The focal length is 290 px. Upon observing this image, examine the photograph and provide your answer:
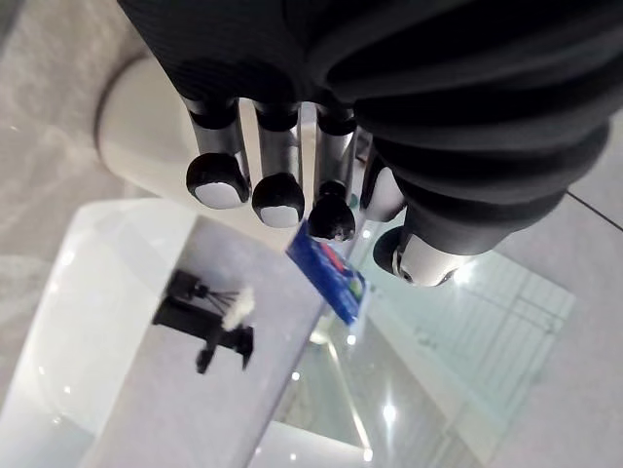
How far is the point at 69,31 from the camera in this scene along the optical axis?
15.9cm

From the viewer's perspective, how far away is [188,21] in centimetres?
6.8

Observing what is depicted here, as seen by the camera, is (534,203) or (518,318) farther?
(518,318)

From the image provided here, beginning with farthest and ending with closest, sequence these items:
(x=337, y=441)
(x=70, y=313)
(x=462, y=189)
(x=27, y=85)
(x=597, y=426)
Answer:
1. (x=597, y=426)
2. (x=337, y=441)
3. (x=70, y=313)
4. (x=27, y=85)
5. (x=462, y=189)

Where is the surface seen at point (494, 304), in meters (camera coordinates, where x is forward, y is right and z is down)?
(0.766, 0.460, 0.162)

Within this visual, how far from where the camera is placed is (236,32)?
0.227 feet

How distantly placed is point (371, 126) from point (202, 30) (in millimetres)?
46

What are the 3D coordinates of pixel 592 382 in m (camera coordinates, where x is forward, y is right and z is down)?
(0.854, 0.808, 0.414)

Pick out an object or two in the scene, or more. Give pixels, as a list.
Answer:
- cup (146,126)
- tube (327,284)

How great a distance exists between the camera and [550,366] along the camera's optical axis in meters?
0.821

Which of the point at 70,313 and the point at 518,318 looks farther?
the point at 518,318

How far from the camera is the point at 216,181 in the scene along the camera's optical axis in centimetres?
10.6

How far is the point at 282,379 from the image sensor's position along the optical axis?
65.1 centimetres

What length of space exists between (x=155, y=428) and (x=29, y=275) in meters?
0.429

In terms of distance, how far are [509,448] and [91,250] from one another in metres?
1.118

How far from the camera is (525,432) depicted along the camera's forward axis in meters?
0.834

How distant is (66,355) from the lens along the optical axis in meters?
0.428
